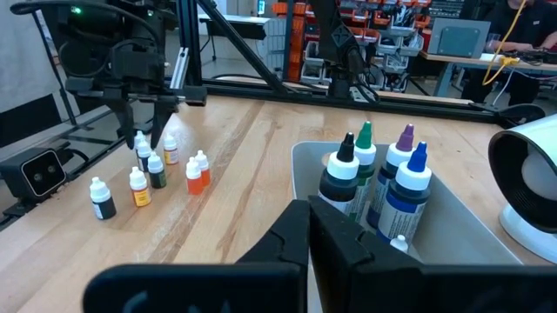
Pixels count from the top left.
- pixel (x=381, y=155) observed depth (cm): 30.4
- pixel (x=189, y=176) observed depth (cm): 33.8
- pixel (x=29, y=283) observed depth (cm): 23.5
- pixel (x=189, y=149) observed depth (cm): 45.0
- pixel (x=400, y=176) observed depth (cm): 24.5
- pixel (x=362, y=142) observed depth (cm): 27.2
